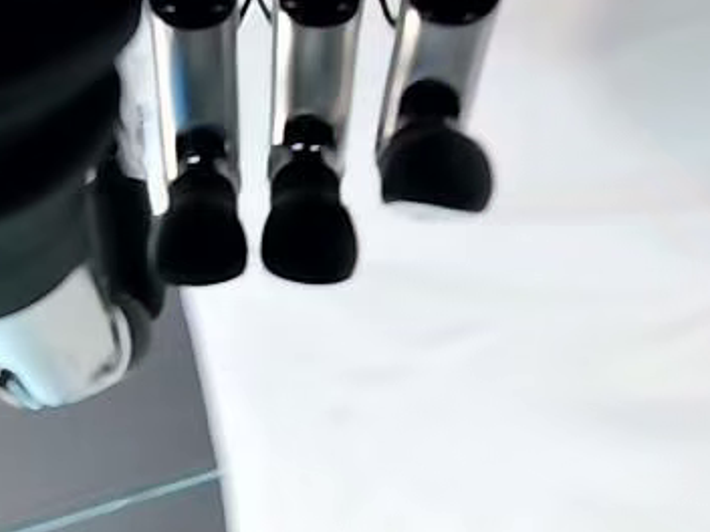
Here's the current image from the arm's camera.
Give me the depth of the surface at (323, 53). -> 137 millimetres
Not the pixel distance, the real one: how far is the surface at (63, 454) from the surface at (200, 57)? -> 1123 millimetres
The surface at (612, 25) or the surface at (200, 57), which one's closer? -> The surface at (200, 57)
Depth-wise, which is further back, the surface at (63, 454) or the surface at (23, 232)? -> The surface at (63, 454)
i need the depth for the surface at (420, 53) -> 148 millimetres
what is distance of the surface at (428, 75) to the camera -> 152 millimetres
